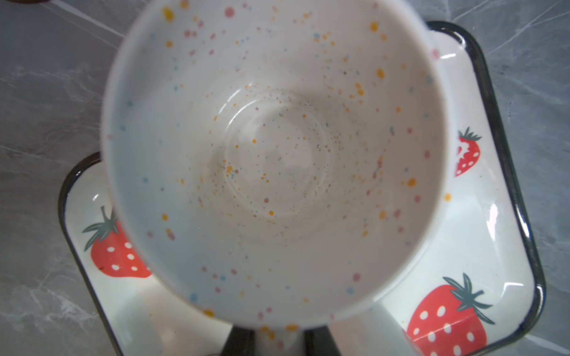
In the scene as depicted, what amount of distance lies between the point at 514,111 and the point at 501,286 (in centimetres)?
15.0

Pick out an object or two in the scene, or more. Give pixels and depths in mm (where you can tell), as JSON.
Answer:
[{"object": "tray", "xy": [470, 239], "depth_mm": 198}, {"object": "speckled cup", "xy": [272, 154]}]

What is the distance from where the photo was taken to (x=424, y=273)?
7.79 inches

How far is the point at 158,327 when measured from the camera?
18.4 cm

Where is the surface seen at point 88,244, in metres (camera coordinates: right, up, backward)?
(-0.157, -0.049, -0.167)

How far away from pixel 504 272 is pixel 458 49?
18.9 centimetres

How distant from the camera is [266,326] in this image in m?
0.061

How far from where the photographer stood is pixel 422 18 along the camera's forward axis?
0.613 feet

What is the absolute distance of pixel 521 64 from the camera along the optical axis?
7.72 inches

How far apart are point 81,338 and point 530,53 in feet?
1.526

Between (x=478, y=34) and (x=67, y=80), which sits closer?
(x=67, y=80)

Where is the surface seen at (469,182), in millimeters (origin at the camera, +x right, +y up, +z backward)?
(164, -4, -194)

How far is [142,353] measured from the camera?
0.590 feet

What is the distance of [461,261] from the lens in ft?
0.653

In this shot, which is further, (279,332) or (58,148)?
(58,148)

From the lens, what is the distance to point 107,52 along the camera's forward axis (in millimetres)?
170

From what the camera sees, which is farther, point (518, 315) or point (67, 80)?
point (518, 315)

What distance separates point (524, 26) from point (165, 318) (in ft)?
1.306
